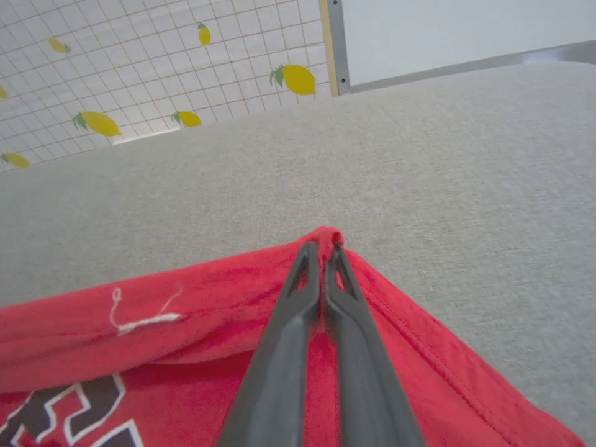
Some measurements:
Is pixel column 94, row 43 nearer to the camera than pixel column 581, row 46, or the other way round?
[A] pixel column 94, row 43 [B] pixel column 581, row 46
[A] pixel column 94, row 43

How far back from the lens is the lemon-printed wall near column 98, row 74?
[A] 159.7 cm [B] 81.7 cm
[B] 81.7 cm

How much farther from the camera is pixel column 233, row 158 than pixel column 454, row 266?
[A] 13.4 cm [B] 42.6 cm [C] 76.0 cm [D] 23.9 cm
[A] 13.4 cm

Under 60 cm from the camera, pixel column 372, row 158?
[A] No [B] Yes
[B] Yes

